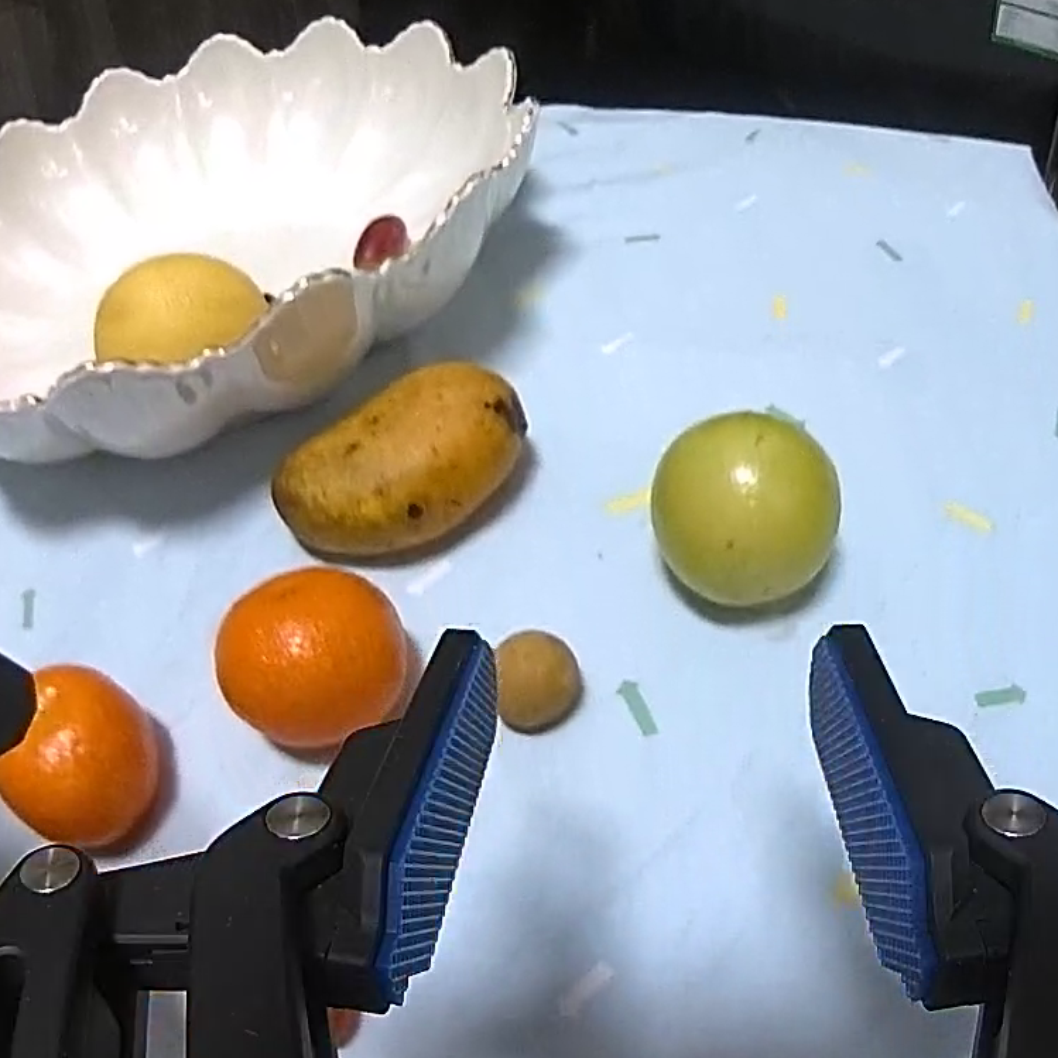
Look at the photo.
To put the mango at (x=403, y=476) where the green apple at (x=746, y=509) is, should it go right or left in the photo?
right

Across the image, toward the small brown longan at (x=537, y=681), which way does the green apple at (x=746, y=509) need to go? Left or right?
left

In the robot's view, is the green apple at (x=746, y=509) narrower than 0.08 m? Reply YES or NO.
YES

Vertically in the image, from the green apple at (x=746, y=509) to the small brown longan at (x=537, y=681): up or down?
down

vertically in the picture, does the mango at (x=403, y=476) go down or up to reach the small brown longan at (x=537, y=681)?
down

